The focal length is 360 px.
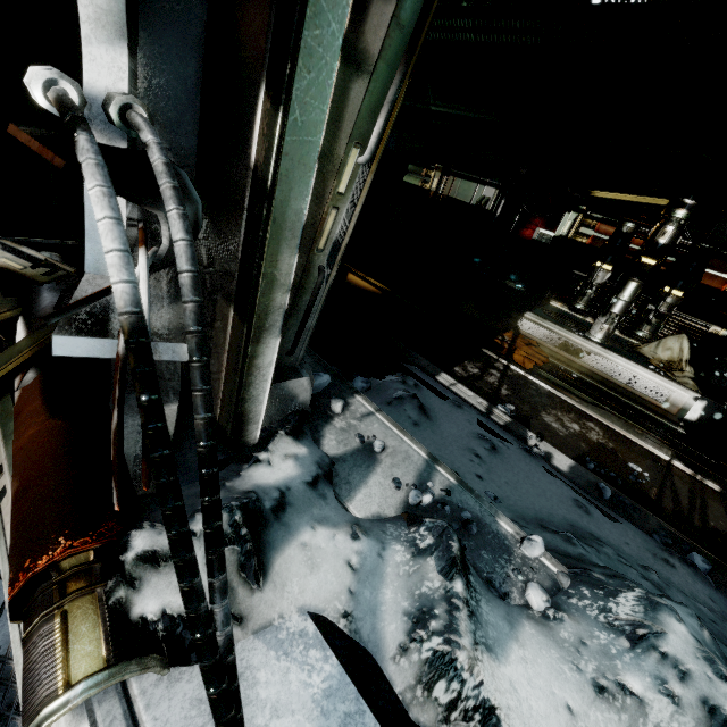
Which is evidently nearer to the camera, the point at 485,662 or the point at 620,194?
the point at 485,662

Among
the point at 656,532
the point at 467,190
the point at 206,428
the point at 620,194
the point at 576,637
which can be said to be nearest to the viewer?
the point at 206,428

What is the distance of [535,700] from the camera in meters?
1.20

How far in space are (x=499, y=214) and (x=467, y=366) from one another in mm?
6247

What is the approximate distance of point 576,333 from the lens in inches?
256

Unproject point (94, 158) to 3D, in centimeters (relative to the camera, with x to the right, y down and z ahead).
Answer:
(-55, -42, 74)

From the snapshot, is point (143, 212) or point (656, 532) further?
point (656, 532)

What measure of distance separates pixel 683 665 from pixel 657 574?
1.31 meters

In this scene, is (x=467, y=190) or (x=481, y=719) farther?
(x=467, y=190)

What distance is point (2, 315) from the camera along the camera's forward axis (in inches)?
83.1

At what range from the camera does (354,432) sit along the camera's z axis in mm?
2258

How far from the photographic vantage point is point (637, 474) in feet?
12.2

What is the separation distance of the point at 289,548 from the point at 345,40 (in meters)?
1.81

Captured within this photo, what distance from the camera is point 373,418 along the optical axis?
8.00ft

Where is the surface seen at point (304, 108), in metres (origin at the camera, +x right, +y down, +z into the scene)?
(-0.19, -0.82, 1.17)

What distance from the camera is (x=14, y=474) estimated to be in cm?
133

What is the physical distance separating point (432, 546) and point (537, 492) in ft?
6.11

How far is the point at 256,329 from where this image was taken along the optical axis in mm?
1515

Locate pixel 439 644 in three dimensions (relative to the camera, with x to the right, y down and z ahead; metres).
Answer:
(0.25, 0.92, 1.19)

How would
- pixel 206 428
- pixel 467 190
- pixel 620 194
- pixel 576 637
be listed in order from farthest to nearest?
pixel 467 190 → pixel 620 194 → pixel 576 637 → pixel 206 428

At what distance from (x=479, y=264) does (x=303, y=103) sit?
9.65 m

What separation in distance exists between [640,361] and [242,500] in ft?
22.9

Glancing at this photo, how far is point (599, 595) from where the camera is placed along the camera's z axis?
163cm
